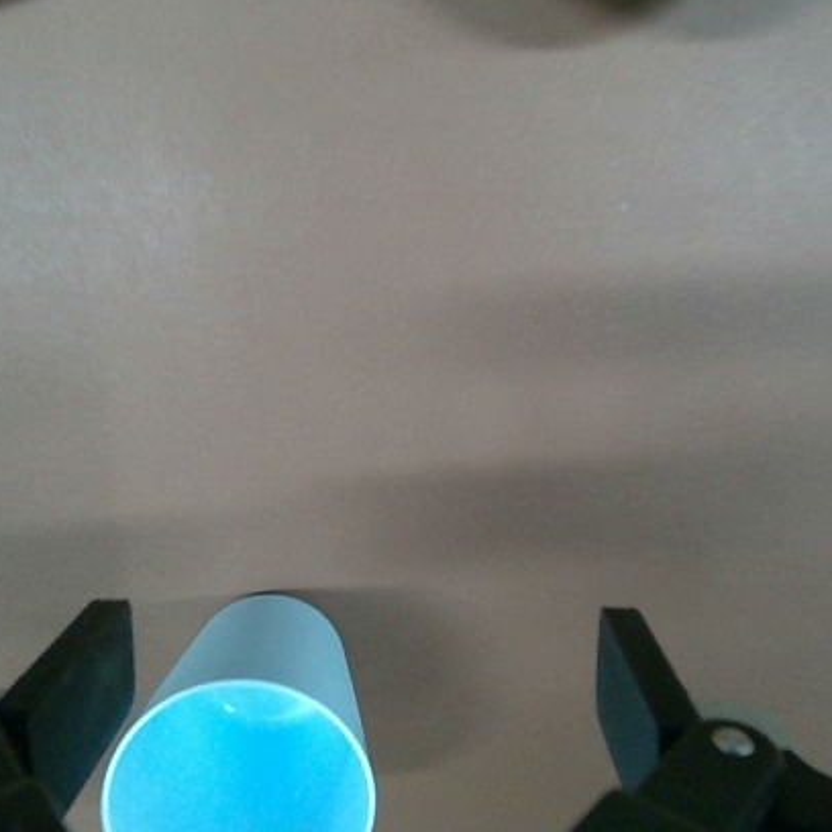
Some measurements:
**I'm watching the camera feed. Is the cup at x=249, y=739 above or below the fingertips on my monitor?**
below

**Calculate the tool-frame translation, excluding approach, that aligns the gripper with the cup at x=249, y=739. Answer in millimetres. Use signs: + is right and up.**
-52, -93

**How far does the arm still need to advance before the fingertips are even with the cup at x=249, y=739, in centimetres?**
12.1

